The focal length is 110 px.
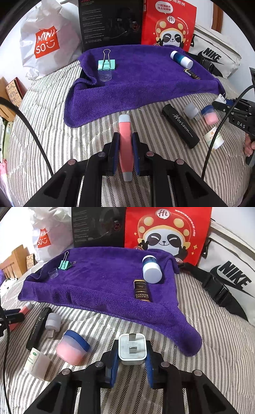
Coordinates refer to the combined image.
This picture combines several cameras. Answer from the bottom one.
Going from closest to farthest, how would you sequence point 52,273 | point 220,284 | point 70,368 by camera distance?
point 70,368
point 220,284
point 52,273

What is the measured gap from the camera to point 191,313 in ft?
0.54

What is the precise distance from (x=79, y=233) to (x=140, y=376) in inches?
17.52

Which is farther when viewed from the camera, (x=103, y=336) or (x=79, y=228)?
(x=79, y=228)

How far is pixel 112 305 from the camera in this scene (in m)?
0.13

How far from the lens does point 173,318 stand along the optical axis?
11.4cm

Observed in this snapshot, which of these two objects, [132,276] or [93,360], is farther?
[132,276]

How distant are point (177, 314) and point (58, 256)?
0.36 meters

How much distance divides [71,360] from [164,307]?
0.12 metres

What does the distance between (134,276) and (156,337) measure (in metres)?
0.14

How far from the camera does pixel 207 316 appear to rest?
161mm

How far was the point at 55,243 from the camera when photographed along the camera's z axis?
0.28 metres

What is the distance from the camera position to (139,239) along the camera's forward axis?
0.26 meters

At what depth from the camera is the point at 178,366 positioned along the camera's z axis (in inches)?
4.16

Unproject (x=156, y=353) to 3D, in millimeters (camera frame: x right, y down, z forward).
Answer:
(24, 37, 87)

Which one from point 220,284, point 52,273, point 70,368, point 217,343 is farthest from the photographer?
point 52,273

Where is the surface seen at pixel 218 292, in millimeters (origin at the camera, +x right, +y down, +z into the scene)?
(201, -43, 178)

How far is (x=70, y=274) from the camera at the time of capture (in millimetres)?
232

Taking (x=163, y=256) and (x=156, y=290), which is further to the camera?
(x=163, y=256)

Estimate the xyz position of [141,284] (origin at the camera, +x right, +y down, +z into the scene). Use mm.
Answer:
(24, -46, 186)

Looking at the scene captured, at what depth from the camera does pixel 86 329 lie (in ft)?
0.46

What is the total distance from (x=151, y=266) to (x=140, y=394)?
199 mm

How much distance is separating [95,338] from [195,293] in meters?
0.22
